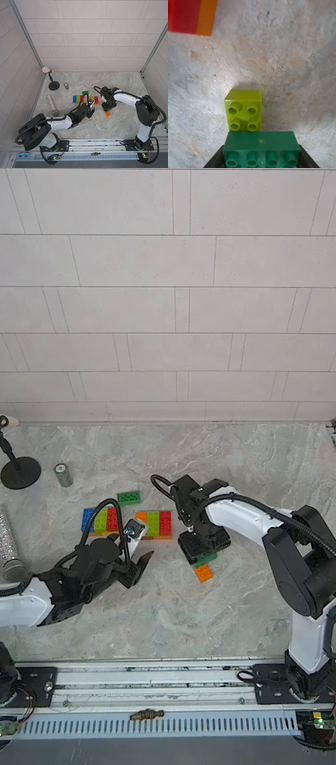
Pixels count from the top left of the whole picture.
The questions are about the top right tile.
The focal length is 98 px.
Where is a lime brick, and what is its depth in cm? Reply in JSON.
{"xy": [244, 111], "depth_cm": 8.4}
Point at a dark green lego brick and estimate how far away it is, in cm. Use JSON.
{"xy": [260, 152], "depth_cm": 7.6}
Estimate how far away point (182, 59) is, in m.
0.091
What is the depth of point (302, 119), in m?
0.113
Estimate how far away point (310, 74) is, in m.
0.093
